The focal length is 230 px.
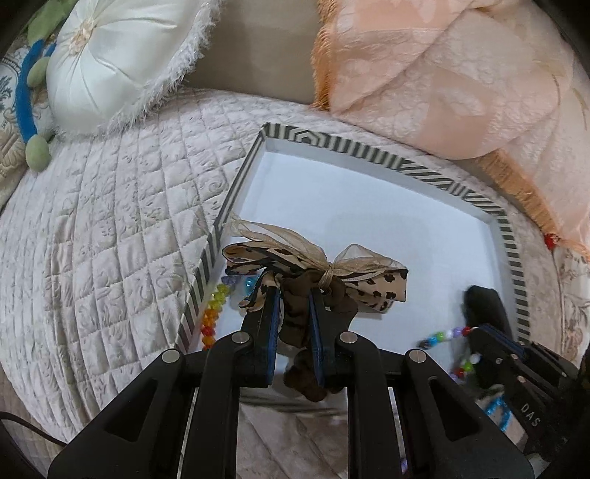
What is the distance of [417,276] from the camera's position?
18.0 centimetres

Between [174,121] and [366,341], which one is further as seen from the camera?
[174,121]

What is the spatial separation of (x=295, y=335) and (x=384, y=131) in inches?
11.53

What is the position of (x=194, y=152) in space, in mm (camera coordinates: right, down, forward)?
(-109, -100, 225)

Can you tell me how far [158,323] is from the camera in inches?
5.50

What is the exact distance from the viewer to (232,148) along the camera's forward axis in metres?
0.233

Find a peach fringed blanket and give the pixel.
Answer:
(461, 74)

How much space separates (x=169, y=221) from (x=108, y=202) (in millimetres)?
88

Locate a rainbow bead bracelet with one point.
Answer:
(214, 313)

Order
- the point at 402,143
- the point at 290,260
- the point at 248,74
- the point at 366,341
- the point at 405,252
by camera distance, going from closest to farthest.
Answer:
the point at 366,341 < the point at 290,260 < the point at 405,252 < the point at 402,143 < the point at 248,74

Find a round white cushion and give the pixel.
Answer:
(114,59)

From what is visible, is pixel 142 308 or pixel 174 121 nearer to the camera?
pixel 142 308

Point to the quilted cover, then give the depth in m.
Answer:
(110, 228), 0.168 m

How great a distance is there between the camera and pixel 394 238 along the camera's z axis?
195mm

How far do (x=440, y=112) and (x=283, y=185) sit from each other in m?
0.252

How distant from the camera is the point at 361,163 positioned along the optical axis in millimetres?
220

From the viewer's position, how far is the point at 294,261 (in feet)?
0.431

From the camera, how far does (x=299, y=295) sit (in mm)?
131

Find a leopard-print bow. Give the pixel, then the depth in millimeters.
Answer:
[318, 265], 137 millimeters

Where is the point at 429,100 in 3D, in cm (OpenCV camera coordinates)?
(19.1, -19.6, 22.7)

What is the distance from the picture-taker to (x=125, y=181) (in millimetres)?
195

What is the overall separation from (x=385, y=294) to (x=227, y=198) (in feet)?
0.410
